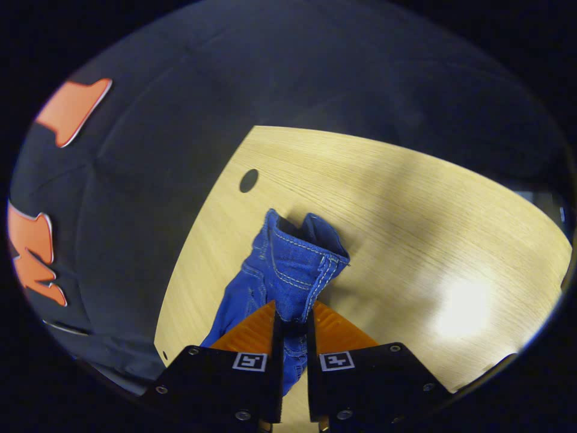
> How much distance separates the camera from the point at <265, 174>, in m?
Approximately 0.327 meters
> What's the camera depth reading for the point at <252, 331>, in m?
Approximately 0.092 meters
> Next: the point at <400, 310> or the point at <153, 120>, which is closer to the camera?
The point at <400, 310>
